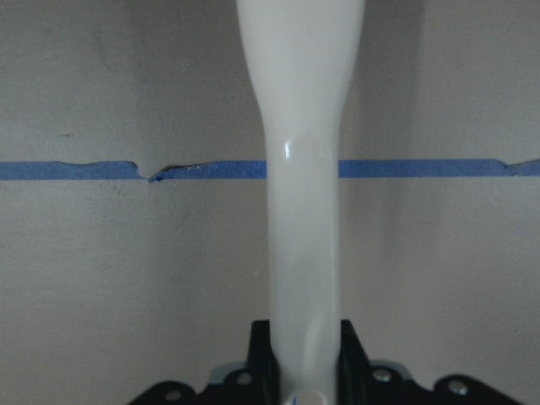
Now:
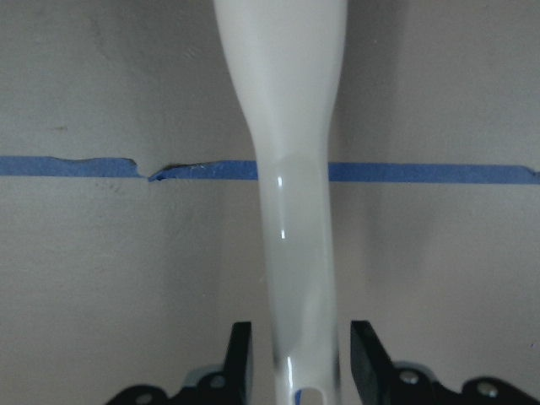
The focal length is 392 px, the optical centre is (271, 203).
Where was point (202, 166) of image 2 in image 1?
[198, 167]
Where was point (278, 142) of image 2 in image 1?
moved
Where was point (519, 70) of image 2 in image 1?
[485, 72]
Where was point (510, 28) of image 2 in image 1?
[474, 34]
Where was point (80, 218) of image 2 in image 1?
[86, 218]
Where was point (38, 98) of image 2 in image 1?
[47, 107]
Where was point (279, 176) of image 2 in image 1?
moved
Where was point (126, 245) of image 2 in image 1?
[129, 242]
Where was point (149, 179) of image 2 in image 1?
[149, 180]
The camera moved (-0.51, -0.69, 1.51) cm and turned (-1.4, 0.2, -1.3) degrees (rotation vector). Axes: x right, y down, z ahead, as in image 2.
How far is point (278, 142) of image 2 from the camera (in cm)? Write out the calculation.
Match in image 1: it moved, so can't triangulate
Estimated depth ≈ 12.1 cm
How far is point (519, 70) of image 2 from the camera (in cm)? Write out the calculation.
Match in image 1: (485, 72)
Lens distortion: small
Without the rotation = (485, 72) rotated by (1.4, -0.2, 1.3) degrees = (488, 66)
Disparity in x = 488 − 519 = -31 px
Pixels from centre = 488 − 271 = 217 px
Depth = (focal length × move right − pixels from centre × move ahead) ÷ disparity = (392 × (-0.51) − 217 × 1.51) ÷ (-31) = (-199.92 − 327.67) ÷ (-31) = -527.59 ÷ (-31) = 17.0 cm
